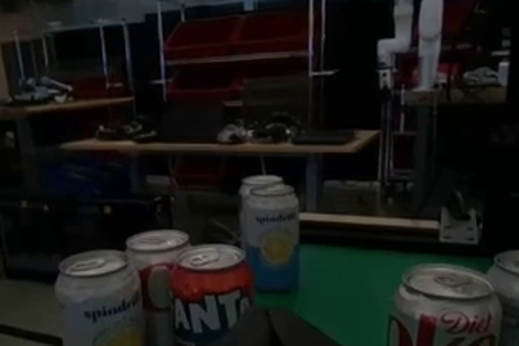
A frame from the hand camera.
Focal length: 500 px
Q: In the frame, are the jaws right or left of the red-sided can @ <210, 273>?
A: right
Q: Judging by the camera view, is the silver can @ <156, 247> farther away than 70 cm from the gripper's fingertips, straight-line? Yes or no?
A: no
